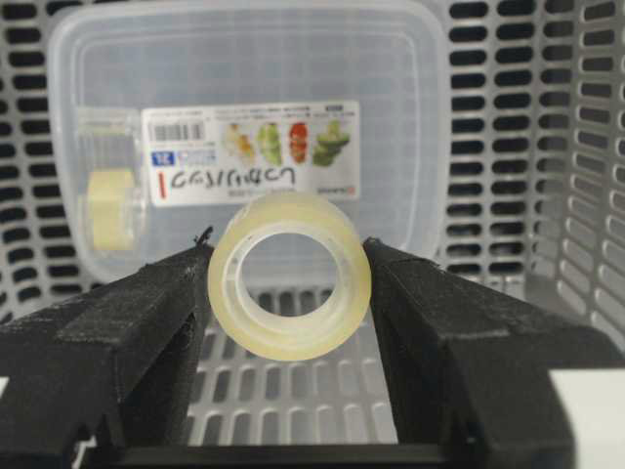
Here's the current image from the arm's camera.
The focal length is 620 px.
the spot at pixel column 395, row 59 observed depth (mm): 321
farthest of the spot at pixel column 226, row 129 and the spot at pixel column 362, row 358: spot at pixel column 362, row 358
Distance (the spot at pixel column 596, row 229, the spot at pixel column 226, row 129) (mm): 227
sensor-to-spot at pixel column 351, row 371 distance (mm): 387
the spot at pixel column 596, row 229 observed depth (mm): 372
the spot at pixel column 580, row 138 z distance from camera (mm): 383
